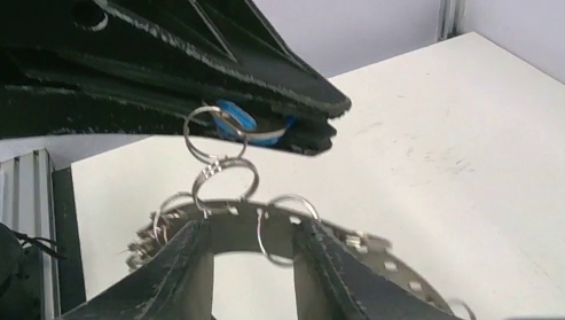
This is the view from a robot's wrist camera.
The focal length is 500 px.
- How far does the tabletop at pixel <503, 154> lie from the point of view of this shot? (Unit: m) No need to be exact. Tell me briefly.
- The camera sees the tabletop at pixel <503, 154> at a depth of 0.64 metres.
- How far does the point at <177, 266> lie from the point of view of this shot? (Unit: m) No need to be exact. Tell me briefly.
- The camera sees the point at <177, 266> at a depth of 0.10 metres.
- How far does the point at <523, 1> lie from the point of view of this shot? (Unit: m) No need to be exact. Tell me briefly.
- The camera sees the point at <523, 1> at a depth of 0.76 metres.
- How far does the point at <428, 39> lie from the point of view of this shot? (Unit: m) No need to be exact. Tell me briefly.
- The camera sees the point at <428, 39> at a depth of 0.92 metres.
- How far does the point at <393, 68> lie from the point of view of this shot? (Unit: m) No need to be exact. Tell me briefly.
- The camera sees the point at <393, 68> at a depth of 0.81 metres.
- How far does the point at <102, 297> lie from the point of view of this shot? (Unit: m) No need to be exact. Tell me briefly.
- The camera sees the point at <102, 297> at a depth of 0.09 metres.
